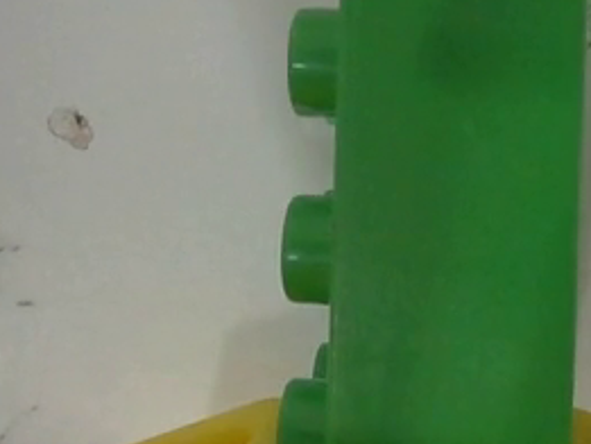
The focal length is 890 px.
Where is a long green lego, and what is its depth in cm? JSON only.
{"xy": [426, 427], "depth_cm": 6.9}
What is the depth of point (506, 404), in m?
0.068
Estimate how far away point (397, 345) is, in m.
0.068
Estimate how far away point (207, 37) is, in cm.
10.0
